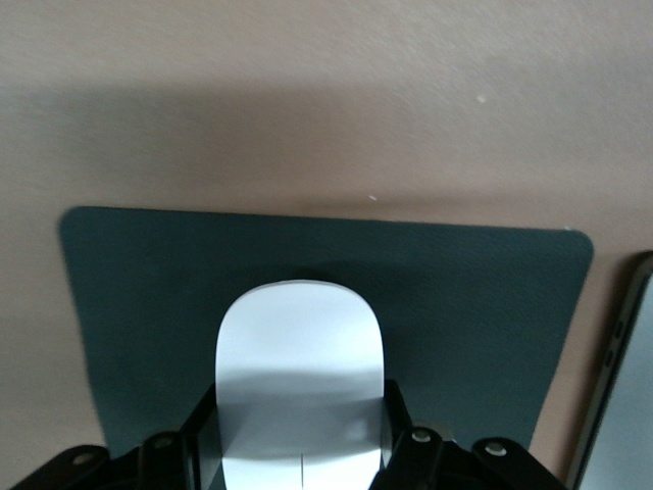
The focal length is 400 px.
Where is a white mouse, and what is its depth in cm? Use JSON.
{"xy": [300, 349], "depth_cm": 13.8}
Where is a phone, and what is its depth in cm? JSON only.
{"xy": [613, 458], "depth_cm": 19.3}
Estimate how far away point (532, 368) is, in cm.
17.9
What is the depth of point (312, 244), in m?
0.155
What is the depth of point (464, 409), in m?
0.187
